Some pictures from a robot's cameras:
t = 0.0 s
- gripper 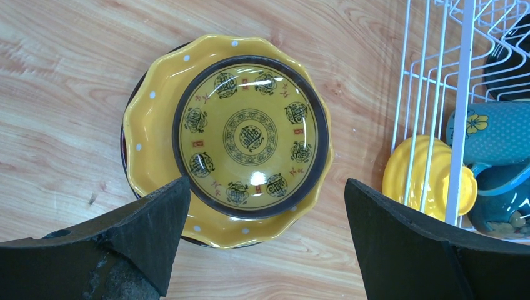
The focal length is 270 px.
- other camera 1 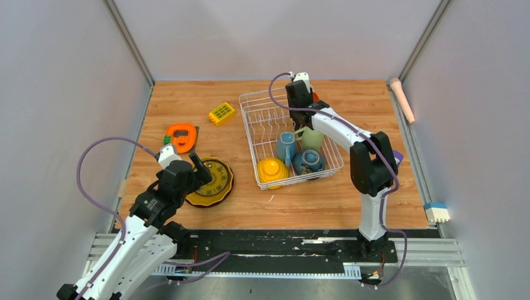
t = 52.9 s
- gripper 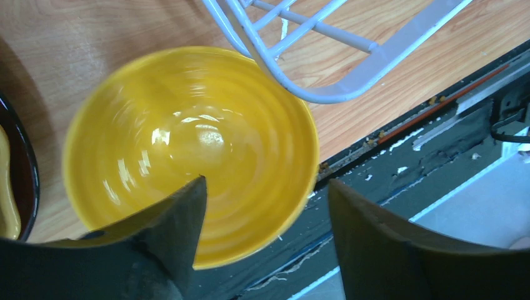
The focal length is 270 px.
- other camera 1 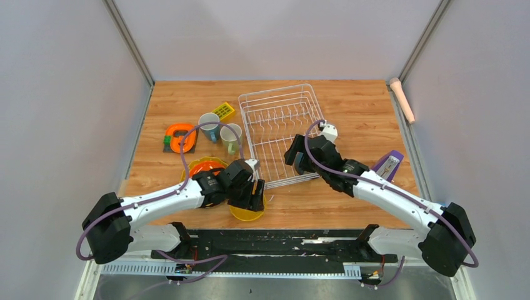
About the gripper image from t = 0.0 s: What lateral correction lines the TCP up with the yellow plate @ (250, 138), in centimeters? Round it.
Left: 2 centimetres.
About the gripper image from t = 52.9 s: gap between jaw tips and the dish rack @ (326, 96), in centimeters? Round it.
Around 9 centimetres.
